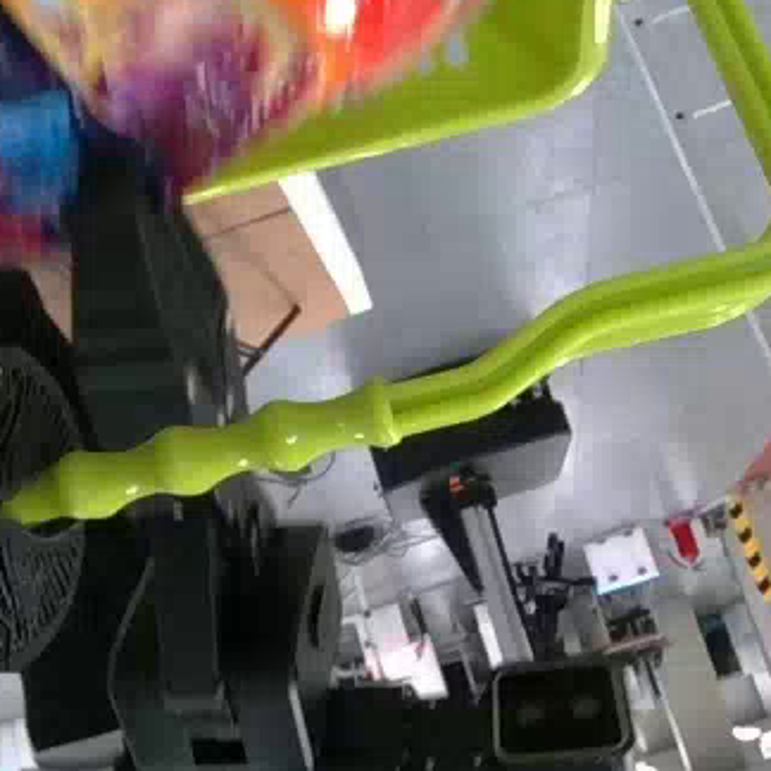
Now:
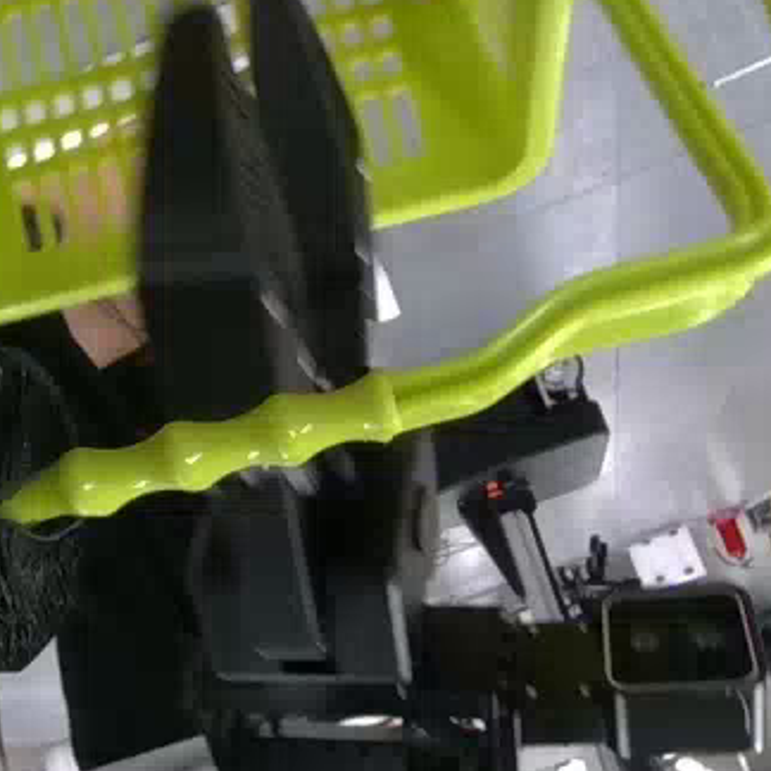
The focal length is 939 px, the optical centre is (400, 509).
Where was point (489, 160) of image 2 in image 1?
moved
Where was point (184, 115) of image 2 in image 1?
moved
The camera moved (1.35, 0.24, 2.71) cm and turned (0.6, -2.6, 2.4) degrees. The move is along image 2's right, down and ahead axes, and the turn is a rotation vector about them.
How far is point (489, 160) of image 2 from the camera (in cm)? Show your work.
Match in image 1: it moved, so can't triangulate
Depth ≈ 32.9 cm
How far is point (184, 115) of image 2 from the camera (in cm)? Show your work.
Match in image 1: it moved, so can't triangulate
Depth ≈ 17.1 cm
